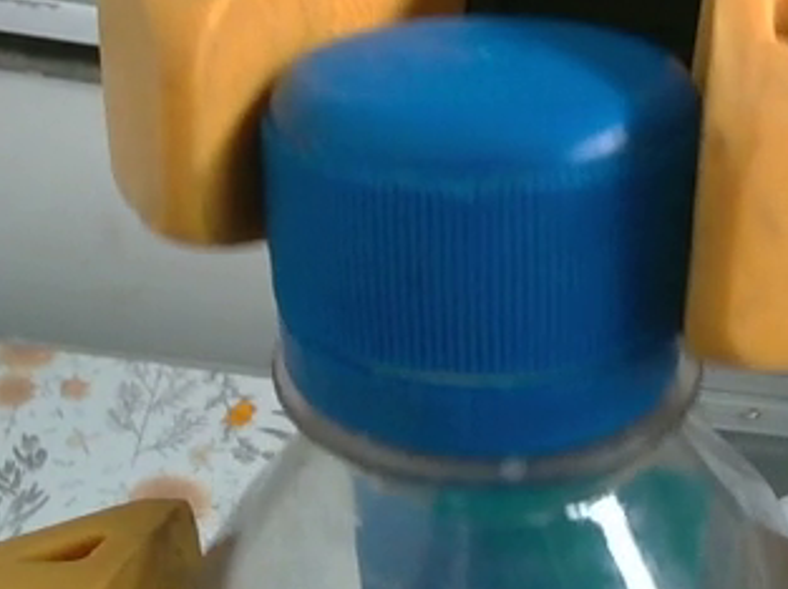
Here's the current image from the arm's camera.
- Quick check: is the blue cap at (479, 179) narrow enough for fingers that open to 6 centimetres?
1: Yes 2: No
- 1
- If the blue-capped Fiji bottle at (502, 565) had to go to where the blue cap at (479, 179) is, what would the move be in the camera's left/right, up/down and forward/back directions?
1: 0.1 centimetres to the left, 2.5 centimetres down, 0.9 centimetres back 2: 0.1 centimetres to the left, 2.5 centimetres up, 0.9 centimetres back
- 2
